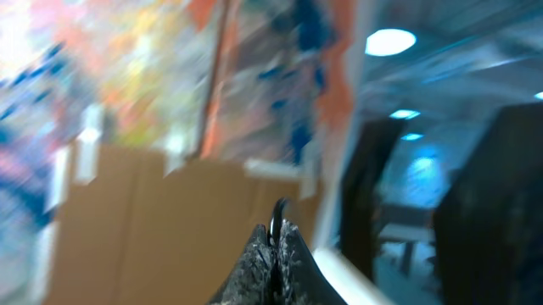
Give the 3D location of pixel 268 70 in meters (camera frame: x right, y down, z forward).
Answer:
(-0.001, -0.279, 0.953)

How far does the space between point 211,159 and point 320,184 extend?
39.2cm

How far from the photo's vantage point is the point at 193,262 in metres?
0.892

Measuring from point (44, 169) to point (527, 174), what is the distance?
3.829 feet

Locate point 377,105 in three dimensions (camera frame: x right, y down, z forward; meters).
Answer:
(0.436, -0.184, 1.098)

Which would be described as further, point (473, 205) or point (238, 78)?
point (238, 78)

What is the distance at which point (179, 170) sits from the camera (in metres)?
0.888

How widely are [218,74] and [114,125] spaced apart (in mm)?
368

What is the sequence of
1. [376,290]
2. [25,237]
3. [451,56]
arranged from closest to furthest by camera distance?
[376,290] → [25,237] → [451,56]

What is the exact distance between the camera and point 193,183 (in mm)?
895

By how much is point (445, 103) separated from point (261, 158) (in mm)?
761

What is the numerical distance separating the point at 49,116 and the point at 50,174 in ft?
0.578

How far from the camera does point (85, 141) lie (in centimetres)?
82.4

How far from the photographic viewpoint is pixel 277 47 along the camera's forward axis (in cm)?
94.9

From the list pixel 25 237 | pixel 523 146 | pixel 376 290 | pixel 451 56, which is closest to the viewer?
pixel 523 146

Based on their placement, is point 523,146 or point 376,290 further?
point 376,290

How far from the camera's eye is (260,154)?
962 mm

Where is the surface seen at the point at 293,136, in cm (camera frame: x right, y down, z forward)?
(8.6, -5.2, 98.1)

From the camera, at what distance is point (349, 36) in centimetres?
98.0

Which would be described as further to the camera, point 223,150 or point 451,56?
point 451,56

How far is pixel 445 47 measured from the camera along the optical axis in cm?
125.3

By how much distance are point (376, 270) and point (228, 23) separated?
0.880 m

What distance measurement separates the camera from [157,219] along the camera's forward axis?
2.847 ft
